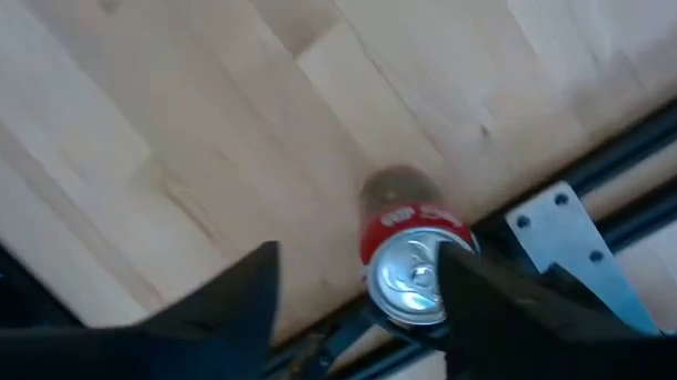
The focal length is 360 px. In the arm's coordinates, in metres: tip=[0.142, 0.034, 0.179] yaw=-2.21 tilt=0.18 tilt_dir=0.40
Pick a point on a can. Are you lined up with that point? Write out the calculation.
Can: pixel (408, 222)
Where the gripper would land: (377, 161)
Gap right in the picture ≈ 0.018 m
Gap up in the picture ≈ -0.011 m
Picture right, in the arm's axes = (cos(yaw), sin(yaw)) = (cos(-2.21), sin(-2.21)) = (-0.597, -0.803)
Picture up, in the arm's axes = (-sin(yaw), cos(yaw)) = (0.803, -0.597)
Move = gap right · picture right + gap up · picture up = 0.018 · (-0.597, -0.803) + (-0.011) · (0.803, -0.597) = (-0.020, -0.008) m
Goal = tip + move = (0.142, 0.034) + (-0.020, -0.008) = (0.122, 0.026) m
Length of the move = √((-0.020)² + (-0.008)²) = 0.022 m
Lined up (within 0.02 m)? 0.022 ≥ 0.02, so no
